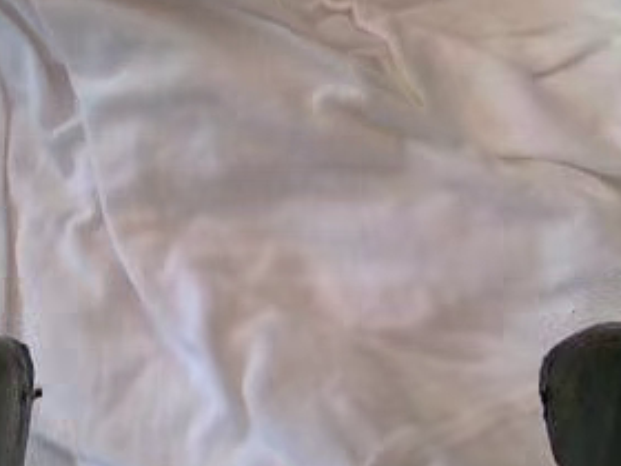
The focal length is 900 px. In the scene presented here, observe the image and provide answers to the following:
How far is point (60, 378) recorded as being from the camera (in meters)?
0.192

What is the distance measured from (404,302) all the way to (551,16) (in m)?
0.088

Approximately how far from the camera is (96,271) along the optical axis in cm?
20.2

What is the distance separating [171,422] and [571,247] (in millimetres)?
92

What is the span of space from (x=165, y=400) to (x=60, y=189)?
56 mm

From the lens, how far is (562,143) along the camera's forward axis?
20.6 centimetres

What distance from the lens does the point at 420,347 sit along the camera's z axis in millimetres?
186

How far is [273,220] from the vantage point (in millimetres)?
208

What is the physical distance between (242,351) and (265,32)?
7.0 cm

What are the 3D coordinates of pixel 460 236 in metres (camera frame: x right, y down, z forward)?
(0.032, 0.001, 0.197)

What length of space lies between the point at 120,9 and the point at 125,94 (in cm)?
1.8

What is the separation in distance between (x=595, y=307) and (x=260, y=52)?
0.089m

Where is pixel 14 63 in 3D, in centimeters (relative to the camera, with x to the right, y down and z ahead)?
(-6.9, -3.9, 20.6)

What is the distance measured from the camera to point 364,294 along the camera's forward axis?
0.642ft

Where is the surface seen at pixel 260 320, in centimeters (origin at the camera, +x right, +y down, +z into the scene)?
(-1.1, 2.0, 20.0)

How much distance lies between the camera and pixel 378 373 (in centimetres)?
18.4

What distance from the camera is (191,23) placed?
0.197 m

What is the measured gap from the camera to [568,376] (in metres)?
0.103
